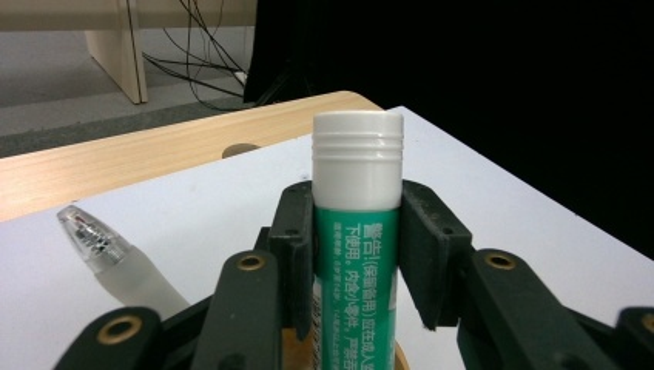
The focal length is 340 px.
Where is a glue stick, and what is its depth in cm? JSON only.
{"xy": [357, 134], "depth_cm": 8.1}
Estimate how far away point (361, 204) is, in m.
0.081
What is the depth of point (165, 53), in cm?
194.4
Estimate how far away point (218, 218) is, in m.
0.255
